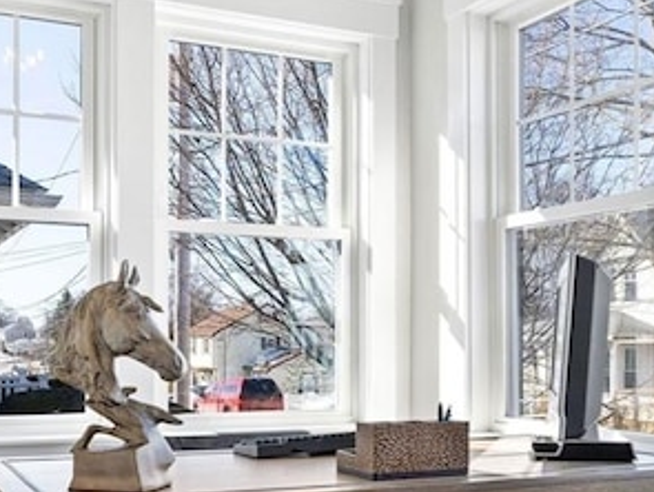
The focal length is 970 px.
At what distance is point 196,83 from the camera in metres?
3.31

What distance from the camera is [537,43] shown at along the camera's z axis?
316cm

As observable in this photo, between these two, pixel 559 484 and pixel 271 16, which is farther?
pixel 271 16

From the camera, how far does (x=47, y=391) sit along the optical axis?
299cm

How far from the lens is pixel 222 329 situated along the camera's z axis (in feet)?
10.7

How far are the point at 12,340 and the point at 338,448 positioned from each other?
4.24 feet

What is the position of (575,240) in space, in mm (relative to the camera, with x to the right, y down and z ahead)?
(732, -13, 2890)

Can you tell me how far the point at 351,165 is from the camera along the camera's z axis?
138 inches

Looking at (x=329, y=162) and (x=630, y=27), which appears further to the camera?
(x=329, y=162)

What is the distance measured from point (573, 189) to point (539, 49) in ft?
1.65

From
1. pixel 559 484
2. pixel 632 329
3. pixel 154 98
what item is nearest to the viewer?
pixel 559 484

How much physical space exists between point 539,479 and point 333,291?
164 cm

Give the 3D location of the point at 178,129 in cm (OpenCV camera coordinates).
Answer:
(-49, -38, 326)

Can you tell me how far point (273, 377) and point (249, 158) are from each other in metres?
0.75

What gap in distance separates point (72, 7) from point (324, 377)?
1461 mm

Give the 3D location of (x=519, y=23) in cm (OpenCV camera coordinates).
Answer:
(62, -71, 323)

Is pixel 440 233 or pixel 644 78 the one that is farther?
pixel 440 233

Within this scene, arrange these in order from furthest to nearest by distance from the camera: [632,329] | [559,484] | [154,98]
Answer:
[154,98]
[632,329]
[559,484]

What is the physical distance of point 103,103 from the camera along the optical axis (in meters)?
3.13

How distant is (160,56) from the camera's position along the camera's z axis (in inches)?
127

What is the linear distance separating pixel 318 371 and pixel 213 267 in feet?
1.71

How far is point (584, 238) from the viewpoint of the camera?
285 centimetres

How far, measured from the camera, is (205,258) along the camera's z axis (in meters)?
3.24
